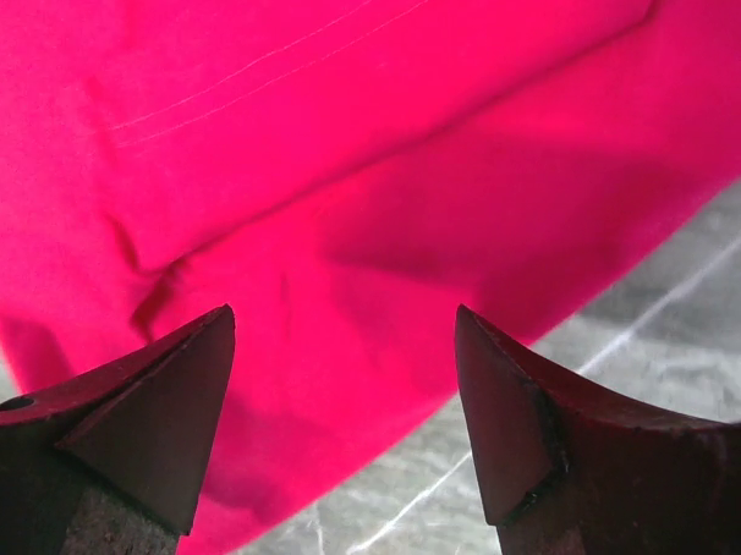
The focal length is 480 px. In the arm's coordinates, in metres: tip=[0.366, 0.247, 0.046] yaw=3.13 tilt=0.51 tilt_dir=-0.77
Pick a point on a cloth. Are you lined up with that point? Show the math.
Cloth: pixel (342, 154)
Going straight down, the gripper lands at: (372, 276)
Error right in the image: about -0.010 m
Error up in the image: about 0.044 m
Image right, in the arm's axes = (cos(yaw), sin(yaw)) = (cos(3.13), sin(3.13)) = (-1.000, 0.012)
Image up, in the arm's axes = (-sin(yaw), cos(yaw)) = (-0.012, -1.000)
Move = error right * image right + error up * image up = -0.010 * (-1.000, 0.012) + 0.044 * (-0.012, -1.000) = (0.009, -0.044) m
Goal = tip + move = (0.366, 0.247) + (0.009, -0.044) = (0.375, 0.203) m
Length of the move = sqrt(0.009^2 + (-0.044)^2) = 0.045 m
Lined up (within 0.02 m)? 0.045 >= 0.02, so no
